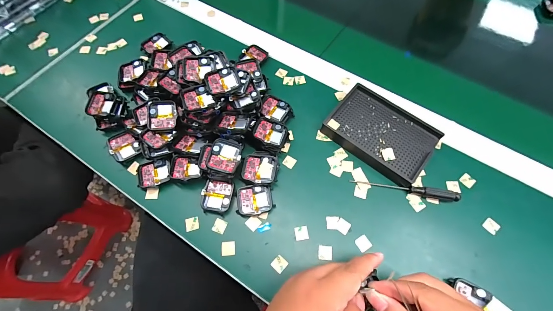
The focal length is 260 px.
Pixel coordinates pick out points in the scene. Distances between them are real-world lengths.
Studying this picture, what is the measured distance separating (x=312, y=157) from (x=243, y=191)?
105 millimetres

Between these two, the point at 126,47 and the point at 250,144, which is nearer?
the point at 250,144

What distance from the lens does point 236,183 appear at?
334 mm

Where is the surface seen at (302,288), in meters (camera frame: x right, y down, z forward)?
(0.023, 0.119, 0.229)

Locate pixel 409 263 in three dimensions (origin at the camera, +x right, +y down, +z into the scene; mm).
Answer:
(153, 124, 295)

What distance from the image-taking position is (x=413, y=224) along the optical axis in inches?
12.39

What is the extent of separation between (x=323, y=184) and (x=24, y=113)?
45.6 centimetres

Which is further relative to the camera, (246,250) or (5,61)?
(5,61)

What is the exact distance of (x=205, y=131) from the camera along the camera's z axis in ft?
1.114

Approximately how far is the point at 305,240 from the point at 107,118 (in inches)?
12.47

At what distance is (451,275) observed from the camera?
0.963 feet

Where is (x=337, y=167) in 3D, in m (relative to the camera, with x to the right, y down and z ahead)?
(0.083, 0.016, 0.345)

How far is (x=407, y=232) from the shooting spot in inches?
12.24

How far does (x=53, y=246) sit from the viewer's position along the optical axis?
953mm

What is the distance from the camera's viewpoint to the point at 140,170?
0.338m

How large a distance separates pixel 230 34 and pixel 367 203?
0.357 meters

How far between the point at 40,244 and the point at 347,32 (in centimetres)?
124.7

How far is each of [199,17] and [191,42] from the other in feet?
0.257

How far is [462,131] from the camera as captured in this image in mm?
358

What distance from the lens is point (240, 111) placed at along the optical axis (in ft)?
1.080

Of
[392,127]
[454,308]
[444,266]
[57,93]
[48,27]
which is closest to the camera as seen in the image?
[454,308]

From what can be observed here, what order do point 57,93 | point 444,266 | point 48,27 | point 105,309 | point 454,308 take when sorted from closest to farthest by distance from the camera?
point 454,308
point 444,266
point 57,93
point 48,27
point 105,309
